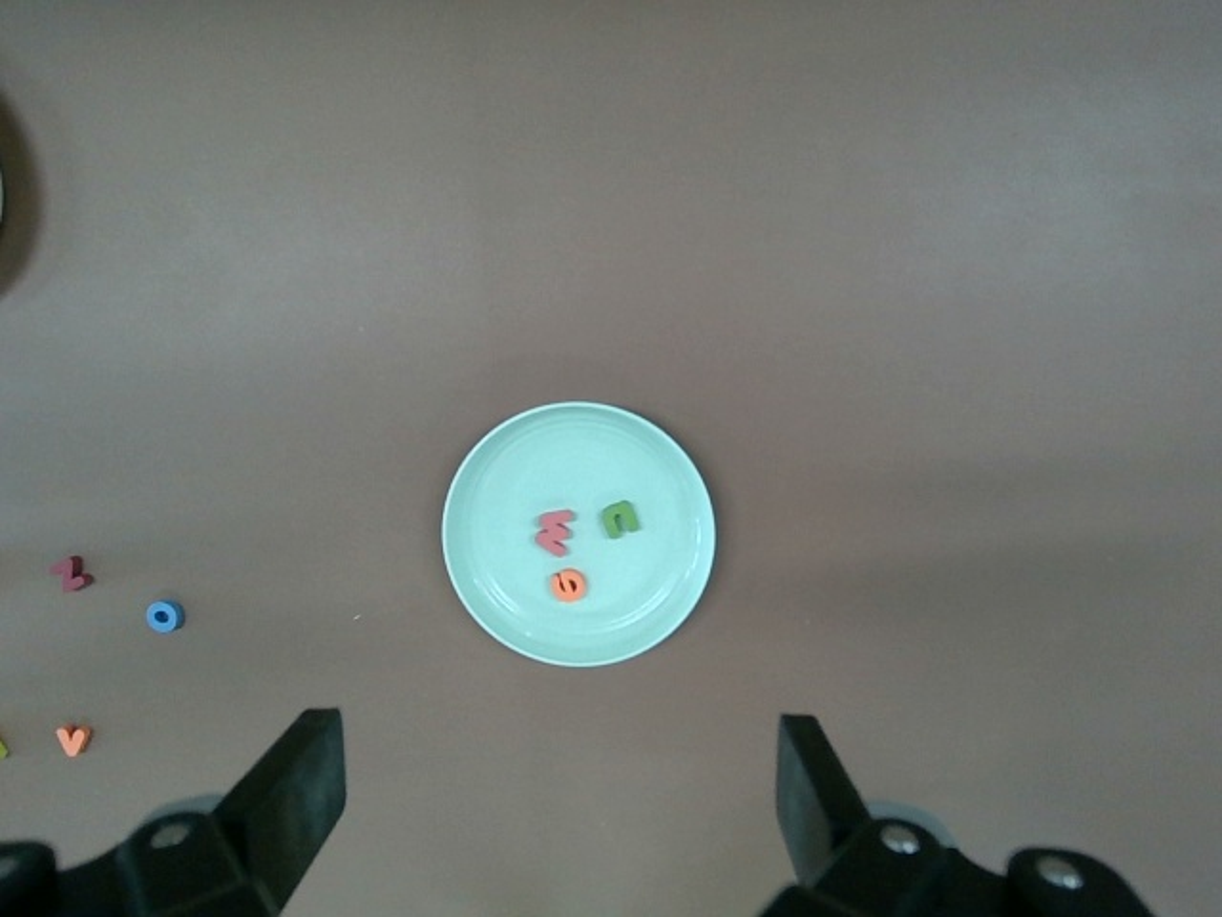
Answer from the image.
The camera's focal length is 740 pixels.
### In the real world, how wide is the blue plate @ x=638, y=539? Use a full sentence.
The blue plate @ x=638, y=539 measures 19.8 centimetres across.

